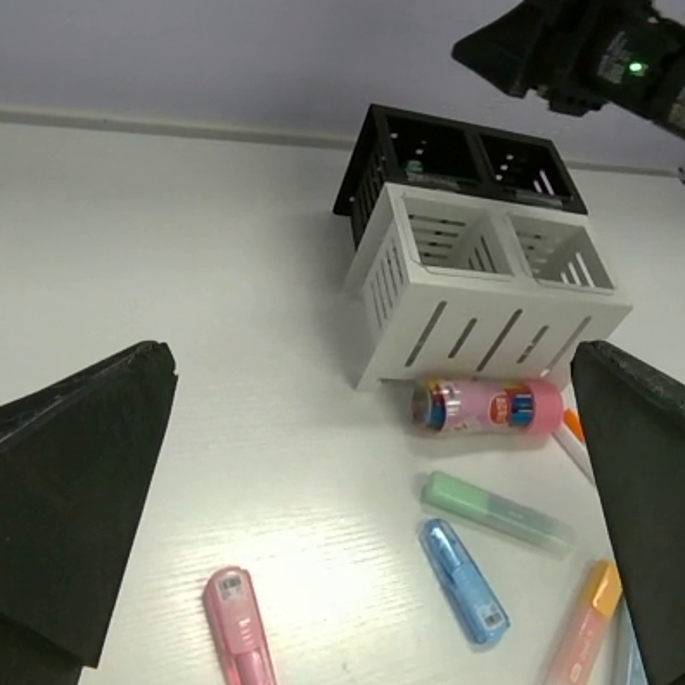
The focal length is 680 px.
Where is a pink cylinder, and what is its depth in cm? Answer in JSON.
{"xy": [488, 405], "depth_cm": 52.1}
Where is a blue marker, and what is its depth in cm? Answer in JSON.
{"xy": [462, 583], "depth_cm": 44.6}
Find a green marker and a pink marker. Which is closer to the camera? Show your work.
Green marker: pixel (495, 509), depth ≈ 49.0 cm
Pink marker: pixel (239, 623), depth ≈ 38.5 cm
Compare the depths: 38.5 < 49.0
Closer to the camera: pink marker
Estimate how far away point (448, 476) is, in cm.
49.5
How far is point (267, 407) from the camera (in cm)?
50.1
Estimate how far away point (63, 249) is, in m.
0.536
